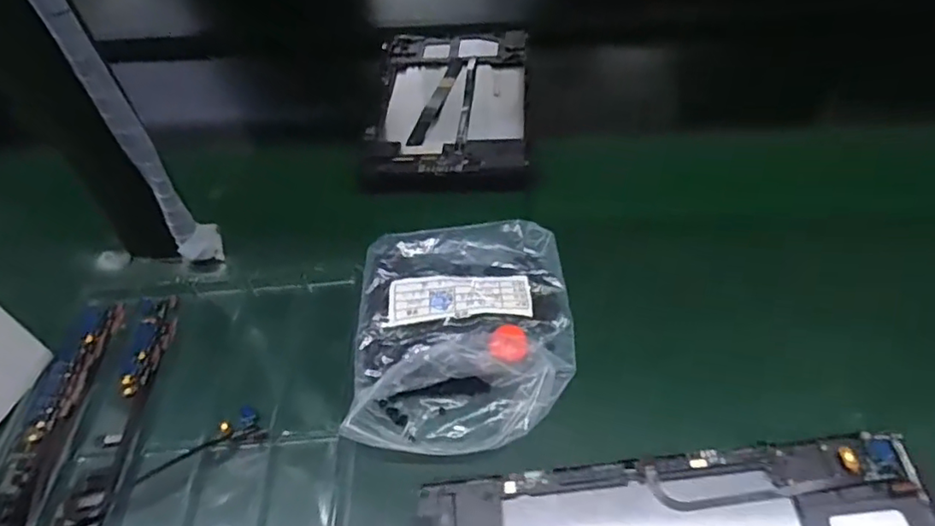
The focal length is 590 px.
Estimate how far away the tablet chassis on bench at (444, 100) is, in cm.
56.2
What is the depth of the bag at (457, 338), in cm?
39.1
